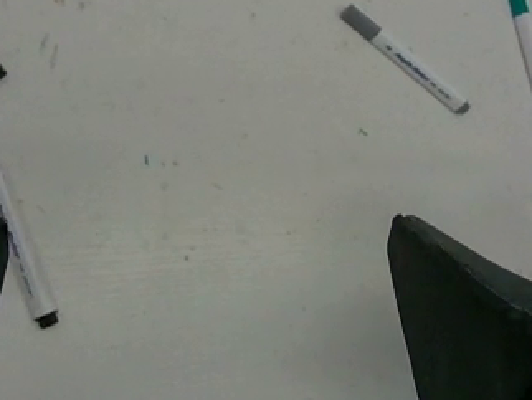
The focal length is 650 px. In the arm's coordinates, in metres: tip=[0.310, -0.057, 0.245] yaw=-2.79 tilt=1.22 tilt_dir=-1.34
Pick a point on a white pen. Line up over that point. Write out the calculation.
White pen: pixel (42, 308)
Going straight down, the gripper lands at: (77, 301)
Error right in the image ≈ -0.018 m
Error up in the image ≈ -0.004 m
Image right, in the arm's axes = (cos(yaw), sin(yaw)) = (cos(-2.79), sin(-2.79)) = (-0.939, -0.344)
Image up, in the arm's axes = (-sin(yaw), cos(yaw)) = (0.344, -0.939)
Move = error right * image right + error up * image up = -0.018 * (-0.939, -0.344) + (-0.004) * (0.344, -0.939) = (0.016, 0.010) m
New position = tip + move = (0.310, -0.057) + (0.016, 0.010) = (0.326, -0.047) m
Length of the move = sqrt(0.016^2 + 0.010^2) = 0.019 m
Lined up before moving (within 0.02 m)? 0.019 < 0.02, so yes
